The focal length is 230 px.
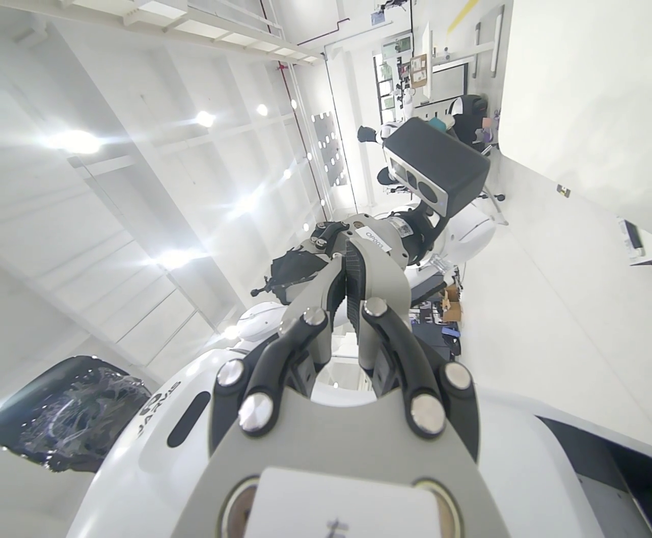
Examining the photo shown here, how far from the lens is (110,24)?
108.56 inches

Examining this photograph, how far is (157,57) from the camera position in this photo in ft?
10.527

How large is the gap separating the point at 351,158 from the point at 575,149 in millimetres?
6518

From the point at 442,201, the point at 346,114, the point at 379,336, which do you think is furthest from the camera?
the point at 346,114

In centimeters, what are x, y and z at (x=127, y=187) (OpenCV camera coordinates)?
(-305.8, -90.4, 319.0)

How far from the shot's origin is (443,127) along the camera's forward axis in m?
0.156

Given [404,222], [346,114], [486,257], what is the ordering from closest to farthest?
[404,222] < [486,257] < [346,114]

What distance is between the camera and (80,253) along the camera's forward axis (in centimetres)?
286.9

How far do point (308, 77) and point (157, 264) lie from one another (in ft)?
17.536

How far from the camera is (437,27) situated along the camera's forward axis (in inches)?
151.87

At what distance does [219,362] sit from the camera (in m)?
0.407

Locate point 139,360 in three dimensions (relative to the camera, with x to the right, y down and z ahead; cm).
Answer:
(-317.6, 168.6, 351.0)

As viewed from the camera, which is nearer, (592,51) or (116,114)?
(592,51)

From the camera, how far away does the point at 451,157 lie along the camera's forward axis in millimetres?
138

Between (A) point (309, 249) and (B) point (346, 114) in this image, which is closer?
(A) point (309, 249)

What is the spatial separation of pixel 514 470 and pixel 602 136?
0.350 meters

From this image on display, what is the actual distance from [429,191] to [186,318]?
486.9cm

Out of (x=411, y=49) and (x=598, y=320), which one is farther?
(x=411, y=49)

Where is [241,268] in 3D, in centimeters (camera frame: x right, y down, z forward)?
(-205.6, 32.7, 448.2)

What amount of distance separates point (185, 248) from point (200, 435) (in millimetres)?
4344

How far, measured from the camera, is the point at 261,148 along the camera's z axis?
4689 millimetres

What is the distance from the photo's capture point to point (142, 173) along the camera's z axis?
10.399 feet

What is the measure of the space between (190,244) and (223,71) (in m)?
3.131
